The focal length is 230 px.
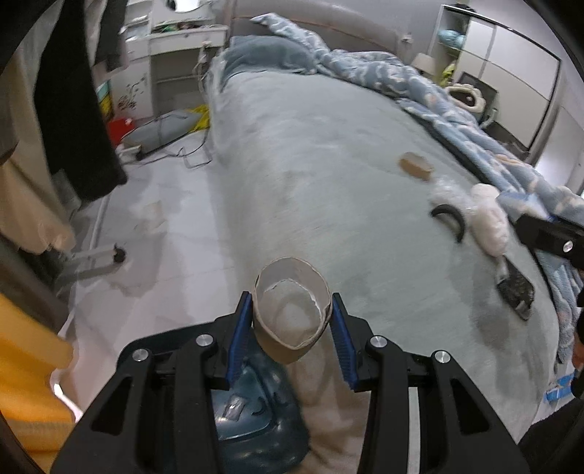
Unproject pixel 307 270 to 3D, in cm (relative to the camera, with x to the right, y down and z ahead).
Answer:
(0.9, 1.6, 12.5)

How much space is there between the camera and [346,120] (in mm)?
373

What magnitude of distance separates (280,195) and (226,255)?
45.4 centimetres

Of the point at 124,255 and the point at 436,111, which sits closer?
the point at 436,111

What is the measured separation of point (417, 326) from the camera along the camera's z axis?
0.446 ft

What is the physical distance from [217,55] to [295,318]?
55.72 inches

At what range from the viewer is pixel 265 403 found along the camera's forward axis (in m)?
0.412

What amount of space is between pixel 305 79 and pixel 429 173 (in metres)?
0.604

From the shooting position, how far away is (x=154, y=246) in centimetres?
63.2

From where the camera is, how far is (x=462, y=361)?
0.369ft

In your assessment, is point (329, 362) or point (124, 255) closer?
point (329, 362)

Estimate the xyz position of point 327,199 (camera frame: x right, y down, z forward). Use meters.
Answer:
(0.037, -0.042, 0.220)

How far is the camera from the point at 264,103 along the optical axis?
0.408 metres

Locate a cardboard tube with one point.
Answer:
(292, 314)

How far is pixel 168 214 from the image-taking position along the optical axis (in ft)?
2.368

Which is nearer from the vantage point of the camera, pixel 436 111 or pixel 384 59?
pixel 436 111

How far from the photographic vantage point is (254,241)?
293 mm

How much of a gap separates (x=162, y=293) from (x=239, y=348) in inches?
22.99
